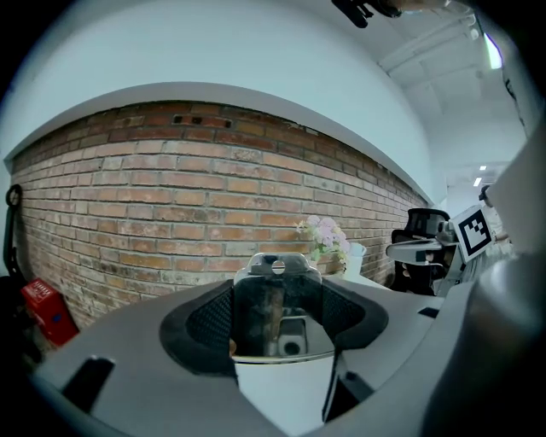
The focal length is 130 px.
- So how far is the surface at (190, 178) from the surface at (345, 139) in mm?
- 672mm or so.
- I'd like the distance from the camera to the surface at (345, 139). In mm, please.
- Depth: 508mm.
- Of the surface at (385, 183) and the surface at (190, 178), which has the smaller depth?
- The surface at (190, 178) is in front.
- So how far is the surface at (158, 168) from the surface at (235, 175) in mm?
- 278mm or so.
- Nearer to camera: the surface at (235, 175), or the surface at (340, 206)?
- The surface at (235, 175) is nearer the lens.
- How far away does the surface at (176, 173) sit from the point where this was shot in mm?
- 362mm.
